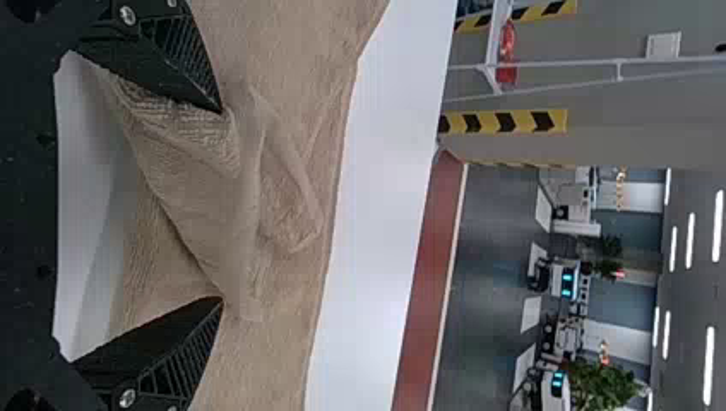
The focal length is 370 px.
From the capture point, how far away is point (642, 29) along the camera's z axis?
1.758m

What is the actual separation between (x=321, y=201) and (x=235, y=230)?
0.104 meters

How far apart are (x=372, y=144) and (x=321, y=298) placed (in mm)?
165

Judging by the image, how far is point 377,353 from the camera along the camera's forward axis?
1.420ft

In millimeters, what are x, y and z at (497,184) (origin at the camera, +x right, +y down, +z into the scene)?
(1396, -216, 4026)

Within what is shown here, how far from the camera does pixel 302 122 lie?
10.91 inches

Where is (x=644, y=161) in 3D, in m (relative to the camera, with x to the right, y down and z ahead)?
(1.625, -0.248, 2.169)

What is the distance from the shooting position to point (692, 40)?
164.6 cm

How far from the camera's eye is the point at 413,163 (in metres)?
0.466

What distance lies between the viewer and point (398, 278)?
461mm

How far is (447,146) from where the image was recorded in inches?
101.03

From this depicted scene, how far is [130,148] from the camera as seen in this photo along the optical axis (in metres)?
0.194

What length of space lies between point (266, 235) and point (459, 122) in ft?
6.820

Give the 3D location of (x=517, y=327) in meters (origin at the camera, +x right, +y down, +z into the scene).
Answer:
(2.302, 1.912, 5.704)

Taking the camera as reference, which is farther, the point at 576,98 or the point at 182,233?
the point at 576,98

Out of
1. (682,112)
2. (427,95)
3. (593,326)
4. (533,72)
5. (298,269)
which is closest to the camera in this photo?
(298,269)

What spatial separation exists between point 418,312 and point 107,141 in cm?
264.7

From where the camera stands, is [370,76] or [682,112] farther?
[682,112]

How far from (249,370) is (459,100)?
2119 mm

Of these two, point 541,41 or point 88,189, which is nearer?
point 88,189

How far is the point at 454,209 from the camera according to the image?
119.62 inches

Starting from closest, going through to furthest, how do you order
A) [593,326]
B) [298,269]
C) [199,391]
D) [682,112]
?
1. [199,391]
2. [298,269]
3. [682,112]
4. [593,326]

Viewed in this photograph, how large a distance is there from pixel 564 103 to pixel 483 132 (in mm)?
434
